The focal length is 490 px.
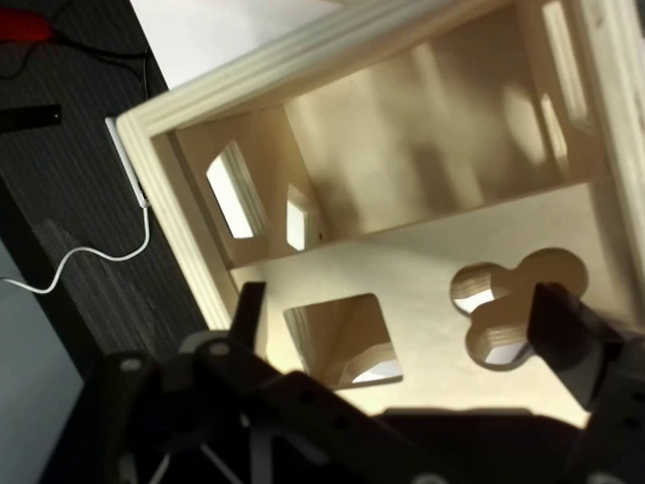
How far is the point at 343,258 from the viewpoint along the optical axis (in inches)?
6.30

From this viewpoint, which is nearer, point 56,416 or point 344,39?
point 344,39

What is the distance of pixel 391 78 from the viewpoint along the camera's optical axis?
0.251 metres

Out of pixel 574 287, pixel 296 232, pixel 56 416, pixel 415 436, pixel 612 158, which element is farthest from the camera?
pixel 56 416

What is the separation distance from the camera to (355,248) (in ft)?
0.519

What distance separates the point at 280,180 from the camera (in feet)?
0.772

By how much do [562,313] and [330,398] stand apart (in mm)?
85

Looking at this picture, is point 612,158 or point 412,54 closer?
point 612,158

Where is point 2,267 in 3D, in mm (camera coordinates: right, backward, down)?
(-800, -1204, 65)

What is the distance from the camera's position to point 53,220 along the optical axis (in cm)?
128.6

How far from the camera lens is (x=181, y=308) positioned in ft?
4.232

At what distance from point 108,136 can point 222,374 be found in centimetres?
119.9

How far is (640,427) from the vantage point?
0.085m

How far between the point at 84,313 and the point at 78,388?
0.205 meters

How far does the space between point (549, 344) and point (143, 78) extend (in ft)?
3.666

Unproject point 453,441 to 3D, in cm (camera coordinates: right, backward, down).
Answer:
(2.3, -8.9, 3.6)

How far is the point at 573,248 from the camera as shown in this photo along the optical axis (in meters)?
0.139

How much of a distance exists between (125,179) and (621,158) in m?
1.209

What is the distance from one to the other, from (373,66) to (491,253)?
14.2cm

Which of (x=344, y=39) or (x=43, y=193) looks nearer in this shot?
(x=344, y=39)

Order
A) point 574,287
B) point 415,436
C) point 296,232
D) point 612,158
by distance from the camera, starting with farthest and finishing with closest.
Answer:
point 296,232 → point 574,287 → point 612,158 → point 415,436

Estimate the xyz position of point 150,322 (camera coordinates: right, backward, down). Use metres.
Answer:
(-0.469, -1.328, 0.219)

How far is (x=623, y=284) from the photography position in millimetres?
139
